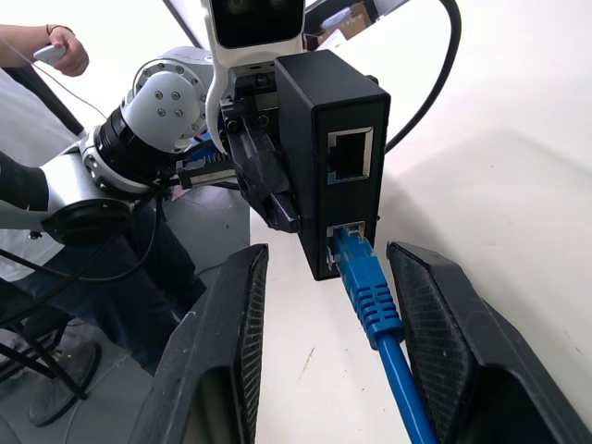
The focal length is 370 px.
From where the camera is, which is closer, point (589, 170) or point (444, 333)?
point (444, 333)

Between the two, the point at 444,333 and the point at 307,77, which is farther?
the point at 307,77

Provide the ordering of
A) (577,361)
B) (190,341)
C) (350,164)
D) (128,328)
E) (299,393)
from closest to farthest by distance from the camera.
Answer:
(190,341) → (350,164) → (577,361) → (299,393) → (128,328)

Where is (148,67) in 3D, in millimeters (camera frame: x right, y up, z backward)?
(-92, 99, -234)

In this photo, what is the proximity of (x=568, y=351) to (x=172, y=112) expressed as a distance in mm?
257

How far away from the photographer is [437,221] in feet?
0.826

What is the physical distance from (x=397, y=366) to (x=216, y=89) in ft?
0.495

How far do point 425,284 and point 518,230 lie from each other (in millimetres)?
179

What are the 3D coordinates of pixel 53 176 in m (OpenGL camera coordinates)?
(-0.189, 0.036, -0.286)

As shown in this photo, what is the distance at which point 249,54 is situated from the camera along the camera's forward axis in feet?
0.543

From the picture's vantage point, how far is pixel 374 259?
10.8 cm

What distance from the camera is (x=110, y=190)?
287mm

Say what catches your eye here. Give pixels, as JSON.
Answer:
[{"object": "blue Ethernet cable", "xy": [365, 288]}]

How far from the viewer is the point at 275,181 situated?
0.457 ft

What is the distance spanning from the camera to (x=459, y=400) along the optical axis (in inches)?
2.39

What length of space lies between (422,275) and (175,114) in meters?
0.219

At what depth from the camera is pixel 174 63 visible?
231 millimetres

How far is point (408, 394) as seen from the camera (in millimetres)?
76
